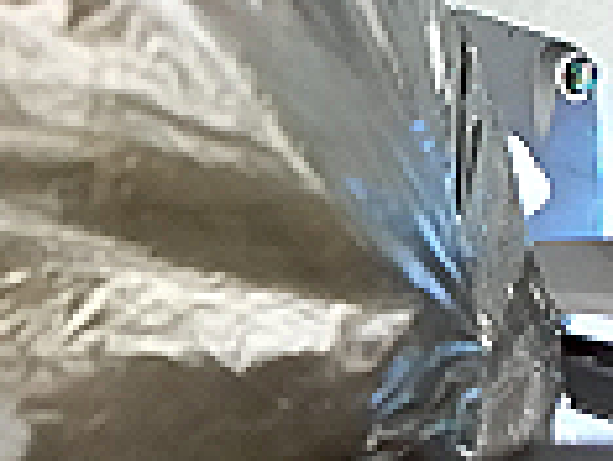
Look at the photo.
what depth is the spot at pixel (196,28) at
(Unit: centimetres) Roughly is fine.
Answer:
Approx. 10cm
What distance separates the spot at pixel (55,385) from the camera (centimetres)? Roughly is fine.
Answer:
Approx. 9cm
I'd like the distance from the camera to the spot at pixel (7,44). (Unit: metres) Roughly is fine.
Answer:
Approx. 0.08m
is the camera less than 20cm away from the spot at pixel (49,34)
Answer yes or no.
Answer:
Yes
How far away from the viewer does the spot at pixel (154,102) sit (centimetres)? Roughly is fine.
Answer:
Approx. 10cm
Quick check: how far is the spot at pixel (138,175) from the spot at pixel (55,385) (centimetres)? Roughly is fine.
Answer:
Approx. 5cm
